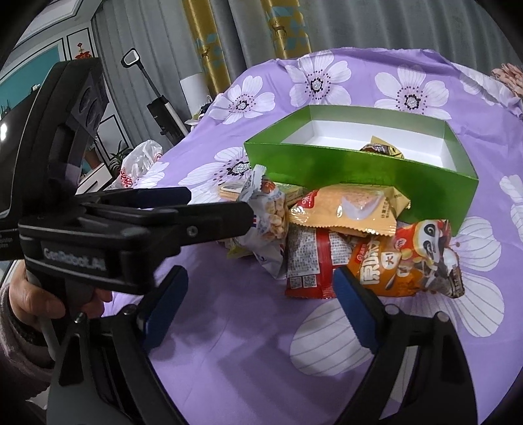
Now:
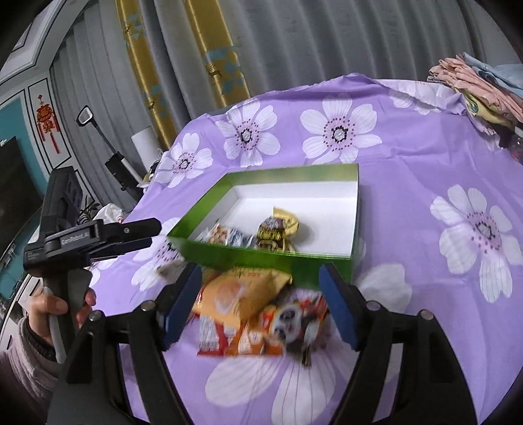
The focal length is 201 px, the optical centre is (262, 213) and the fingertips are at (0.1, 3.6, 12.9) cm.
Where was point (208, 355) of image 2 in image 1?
[300, 295]
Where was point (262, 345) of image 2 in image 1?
[394, 273]
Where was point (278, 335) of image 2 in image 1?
[427, 251]
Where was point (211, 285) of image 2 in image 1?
[327, 190]
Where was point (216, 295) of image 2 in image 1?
[343, 197]
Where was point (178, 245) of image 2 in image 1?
[259, 152]
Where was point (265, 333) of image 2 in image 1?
[406, 252]
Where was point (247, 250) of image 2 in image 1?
[363, 154]
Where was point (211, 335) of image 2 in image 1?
[309, 264]
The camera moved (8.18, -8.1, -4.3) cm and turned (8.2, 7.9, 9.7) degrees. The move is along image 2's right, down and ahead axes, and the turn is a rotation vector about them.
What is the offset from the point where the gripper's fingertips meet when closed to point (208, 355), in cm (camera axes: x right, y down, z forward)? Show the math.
Match in image 1: (300, 295)
Lens distortion: too large to triangulate
Estimated depth ~ 17.9 cm
Right of the camera ~ -6.1 cm
Down from the camera ~ 16.0 cm
Offset = (right, down, depth) - fingertips = (-6.1, 16.0, 17.9) - (0.1, 3.6, 12.9) = (-6.2, 12.4, 5.0) cm
If I closed now, would that point be between the fingertips? no
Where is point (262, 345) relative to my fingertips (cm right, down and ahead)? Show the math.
Match in image 1: (394, 273)
Lens distortion: too large to triangulate
Estimated depth ~ 16.0 cm
Right of the camera ~ 0.0 cm
Down from the camera ~ 12.4 cm
Offset = (right, down, depth) - fingertips = (0.0, 12.4, 16.0) - (0.1, 3.6, 12.9) = (-0.1, 8.8, 3.1) cm
If I closed now, would that point be between the fingertips? no
